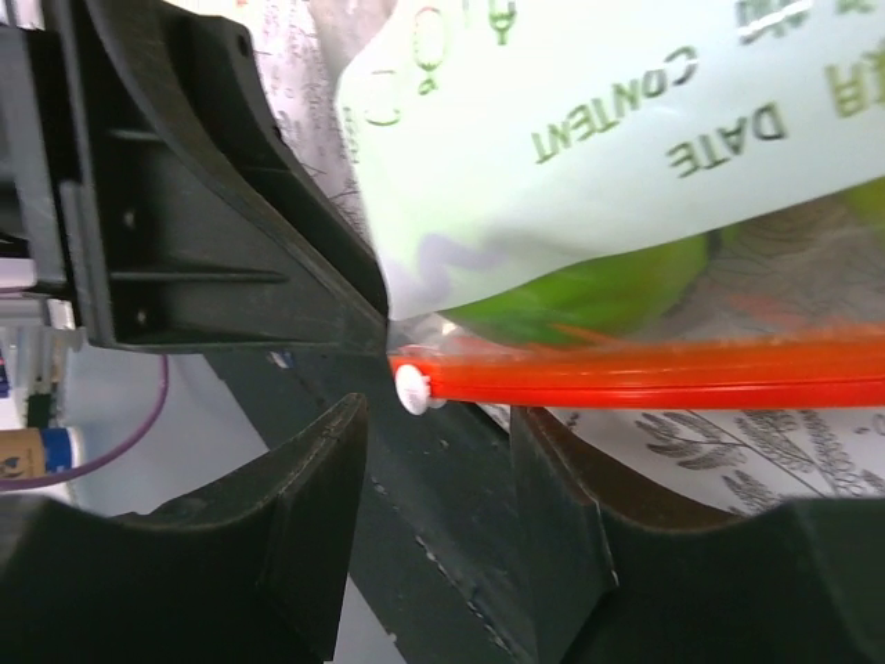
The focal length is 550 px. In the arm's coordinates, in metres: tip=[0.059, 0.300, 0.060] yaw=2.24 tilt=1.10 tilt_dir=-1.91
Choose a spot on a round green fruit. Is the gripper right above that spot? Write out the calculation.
Round green fruit: at (610, 296)
Going straight down, the gripper lands at: (437, 408)
Error right in the picture ≈ 0.057 m
Error up in the picture ≈ 0.028 m
Picture right, in the arm's axes = (cos(yaw), sin(yaw)) = (cos(2.24), sin(2.24)) = (-0.620, 0.784)
Picture up, in the arm's axes = (-sin(yaw), cos(yaw)) = (-0.784, -0.620)
Move = error right × picture right + error up × picture up = 0.057 × (-0.620, 0.784) + 0.028 × (-0.784, -0.620) = (-0.057, 0.027) m
New position = tip + move = (0.059, 0.300) + (-0.057, 0.027) = (0.002, 0.327) m
Length of the move = √((-0.057)² + 0.027²) = 0.063 m
Lined up (within 0.02 m)? 0.063 ≥ 0.02, so no
